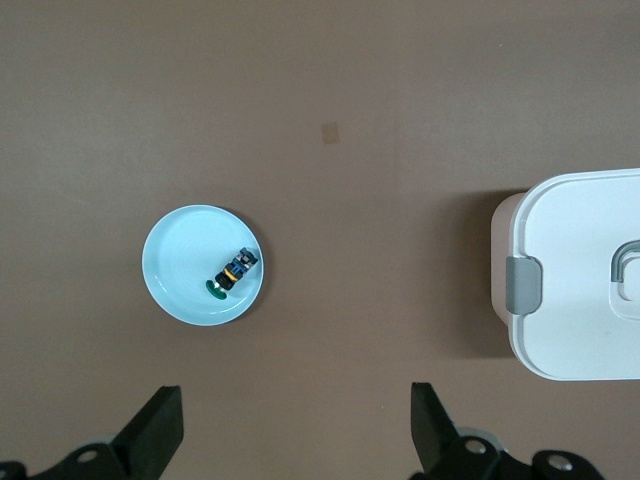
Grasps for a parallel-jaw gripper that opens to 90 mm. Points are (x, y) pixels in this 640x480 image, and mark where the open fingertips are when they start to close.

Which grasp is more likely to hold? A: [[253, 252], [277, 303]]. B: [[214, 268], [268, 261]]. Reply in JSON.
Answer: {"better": "B", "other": "slips"}

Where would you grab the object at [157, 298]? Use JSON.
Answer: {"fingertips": [[210, 272], [236, 322]]}

